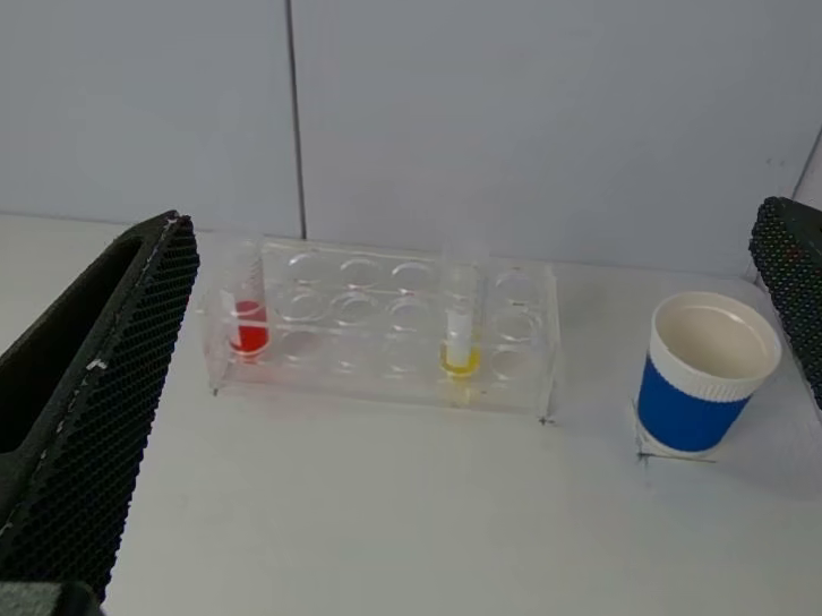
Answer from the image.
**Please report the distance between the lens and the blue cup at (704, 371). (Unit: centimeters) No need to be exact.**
43

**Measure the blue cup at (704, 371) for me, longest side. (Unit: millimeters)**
107

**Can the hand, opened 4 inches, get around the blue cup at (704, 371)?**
Yes

